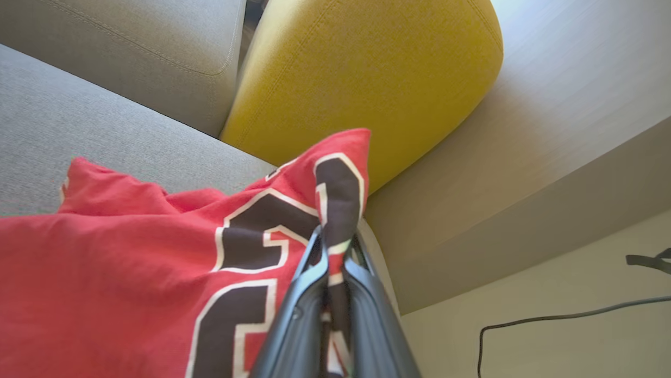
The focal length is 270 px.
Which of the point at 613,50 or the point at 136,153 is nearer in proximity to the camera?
the point at 136,153

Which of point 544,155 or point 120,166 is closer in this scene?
point 120,166

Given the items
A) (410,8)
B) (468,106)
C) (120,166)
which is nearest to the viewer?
(120,166)

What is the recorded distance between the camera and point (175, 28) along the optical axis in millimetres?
474

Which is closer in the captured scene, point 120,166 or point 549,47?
point 120,166

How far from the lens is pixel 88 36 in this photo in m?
0.363

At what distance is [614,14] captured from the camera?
384 millimetres

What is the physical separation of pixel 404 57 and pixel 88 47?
43.7 cm

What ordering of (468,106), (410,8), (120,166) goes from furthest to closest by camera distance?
1. (468,106)
2. (410,8)
3. (120,166)

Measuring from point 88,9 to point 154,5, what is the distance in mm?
124

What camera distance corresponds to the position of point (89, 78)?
373mm

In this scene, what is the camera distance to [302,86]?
0.426m

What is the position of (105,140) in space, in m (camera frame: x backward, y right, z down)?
(-0.242, -0.211, -0.045)

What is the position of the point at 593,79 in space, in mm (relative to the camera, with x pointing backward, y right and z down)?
(-378, 366, -156)

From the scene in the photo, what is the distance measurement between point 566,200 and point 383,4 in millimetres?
374

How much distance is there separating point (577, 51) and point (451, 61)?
212mm

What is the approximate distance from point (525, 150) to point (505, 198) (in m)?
0.081

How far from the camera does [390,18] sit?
361 mm

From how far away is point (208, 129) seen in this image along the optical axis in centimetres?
47.9

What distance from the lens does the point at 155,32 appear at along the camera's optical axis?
0.431 metres

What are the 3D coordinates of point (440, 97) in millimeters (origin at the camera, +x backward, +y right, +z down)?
(-418, 160, -138)

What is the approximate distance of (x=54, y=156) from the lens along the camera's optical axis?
0.202m

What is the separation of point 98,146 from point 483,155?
1.738 ft
